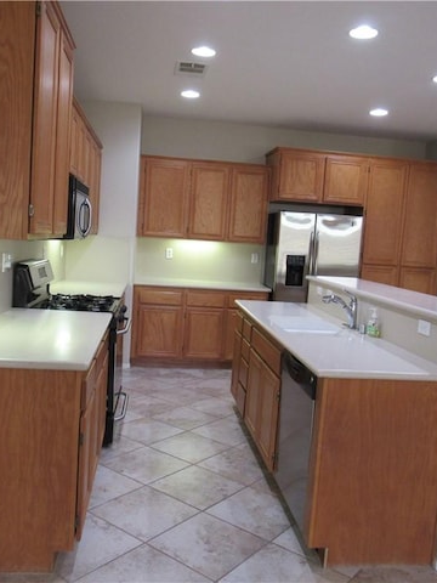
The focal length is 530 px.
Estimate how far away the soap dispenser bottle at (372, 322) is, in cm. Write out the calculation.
Edge pixels: (373, 307), (373, 337)
True span ≈ 16.7 cm
Span in pixels = 337 − 307 = 30 px
Distance from the camera = focal length × true span ÷ span in pixels = 530 × 16.7 ÷ 30 = 295.0 cm
